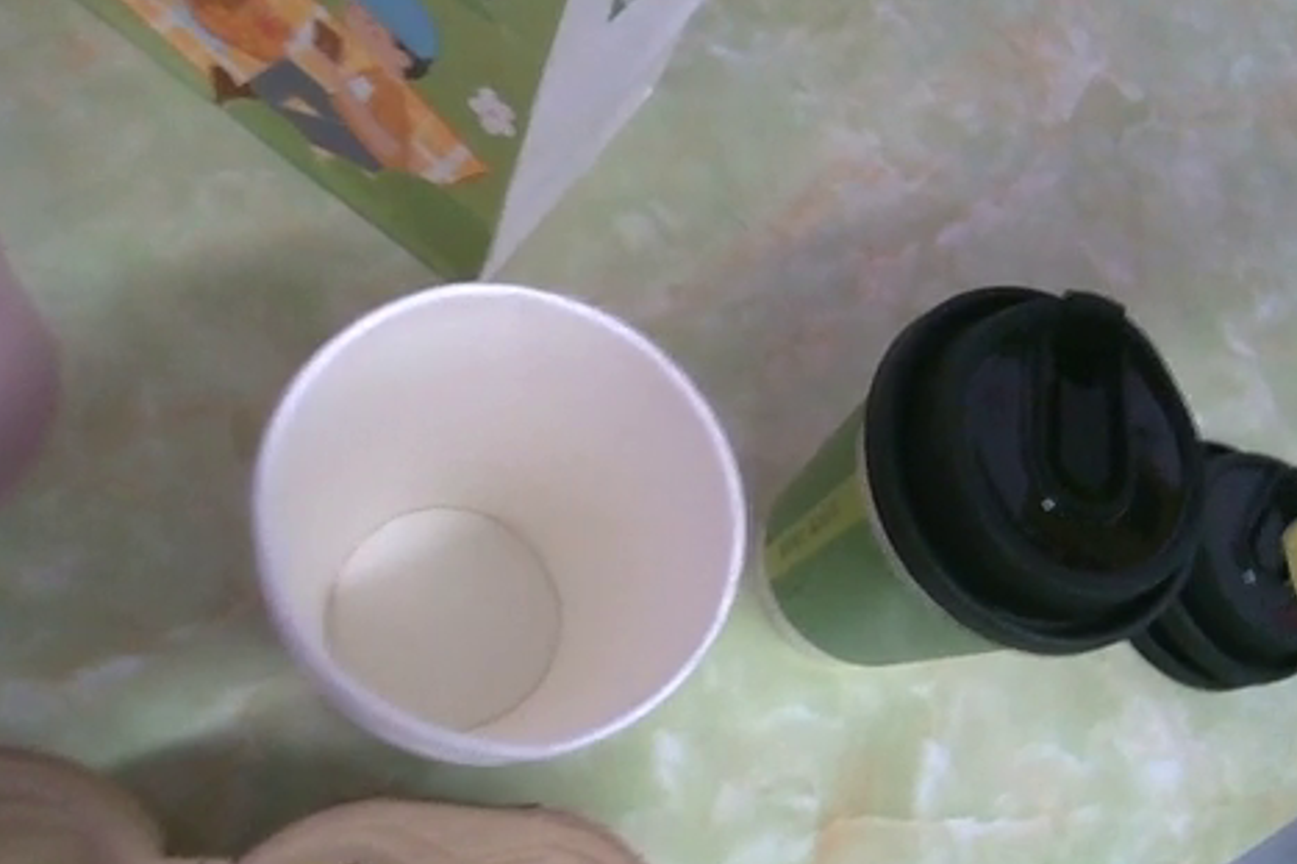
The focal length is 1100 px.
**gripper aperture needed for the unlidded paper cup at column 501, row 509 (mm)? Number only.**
87

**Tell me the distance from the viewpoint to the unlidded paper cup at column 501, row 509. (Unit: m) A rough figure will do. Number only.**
0.30

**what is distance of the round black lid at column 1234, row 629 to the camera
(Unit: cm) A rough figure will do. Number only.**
36

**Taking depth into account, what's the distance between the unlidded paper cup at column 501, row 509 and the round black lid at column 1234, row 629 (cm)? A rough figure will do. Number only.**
25

